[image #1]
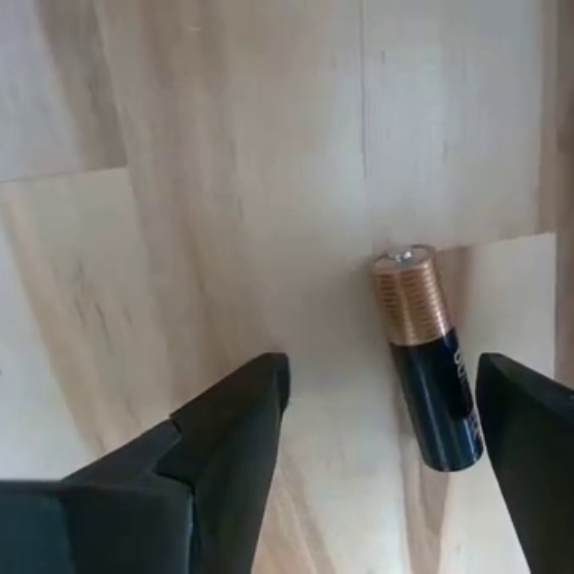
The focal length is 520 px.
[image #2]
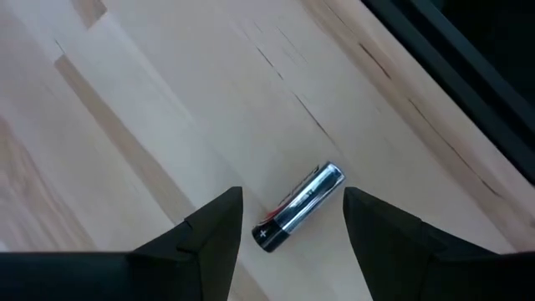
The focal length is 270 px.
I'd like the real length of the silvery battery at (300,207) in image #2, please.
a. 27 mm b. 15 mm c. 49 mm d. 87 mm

c. 49 mm

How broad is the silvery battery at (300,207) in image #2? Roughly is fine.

13 mm

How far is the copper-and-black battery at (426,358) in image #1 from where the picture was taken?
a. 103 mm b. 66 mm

a. 103 mm

